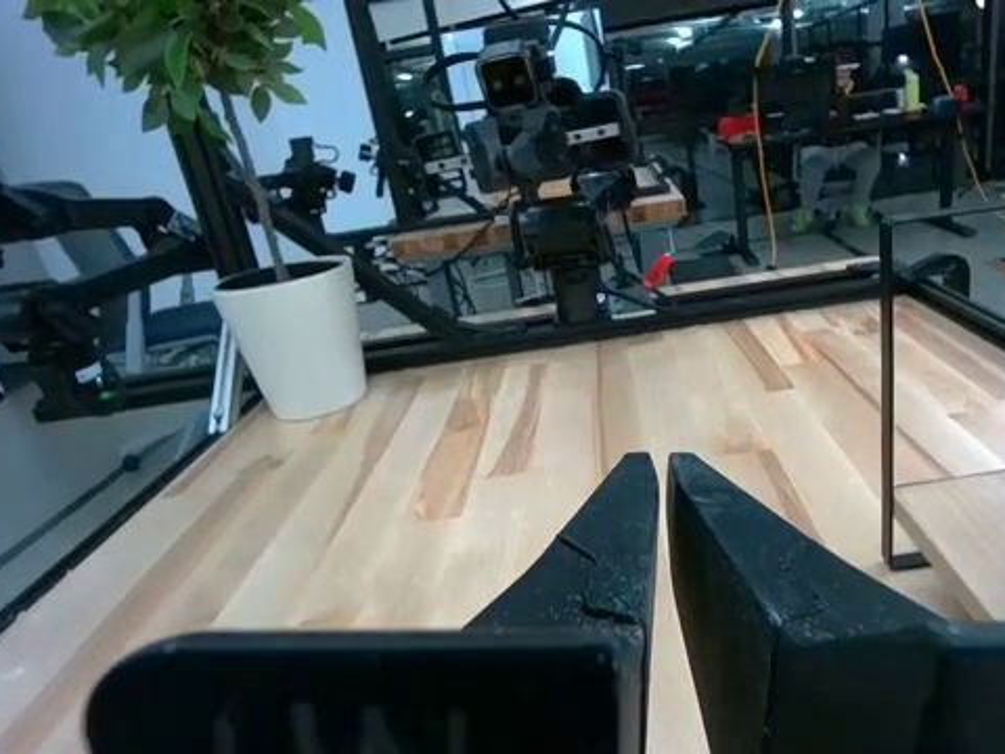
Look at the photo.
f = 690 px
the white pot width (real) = 10.8 cm
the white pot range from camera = 62.9 cm
